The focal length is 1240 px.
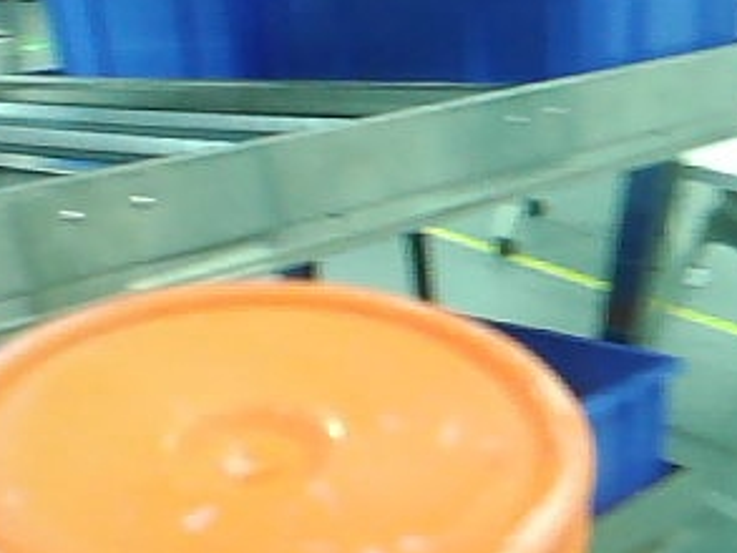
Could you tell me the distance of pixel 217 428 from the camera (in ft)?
0.279

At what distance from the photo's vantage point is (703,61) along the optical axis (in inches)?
50.09

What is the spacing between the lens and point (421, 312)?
0.325 feet

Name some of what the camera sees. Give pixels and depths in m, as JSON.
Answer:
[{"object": "orange capacitor", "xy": [250, 549], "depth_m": 0.074}]

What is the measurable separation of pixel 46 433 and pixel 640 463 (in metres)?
1.926

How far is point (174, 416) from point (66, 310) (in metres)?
0.752

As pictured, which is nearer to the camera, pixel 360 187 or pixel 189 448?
pixel 189 448

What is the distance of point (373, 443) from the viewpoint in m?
0.084

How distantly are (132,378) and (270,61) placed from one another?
4.459 ft

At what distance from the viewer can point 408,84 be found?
47.83 inches

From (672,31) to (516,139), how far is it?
0.910 ft

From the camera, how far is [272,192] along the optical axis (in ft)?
2.934

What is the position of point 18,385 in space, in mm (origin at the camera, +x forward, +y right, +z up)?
(89, -25, -8)

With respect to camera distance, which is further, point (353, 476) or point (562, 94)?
point (562, 94)

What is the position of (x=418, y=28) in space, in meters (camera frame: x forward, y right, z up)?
(1.253, 0.048, 0.242)

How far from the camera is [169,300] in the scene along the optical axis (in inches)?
3.92

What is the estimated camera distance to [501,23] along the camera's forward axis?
1.184 m

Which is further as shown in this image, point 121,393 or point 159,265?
point 159,265
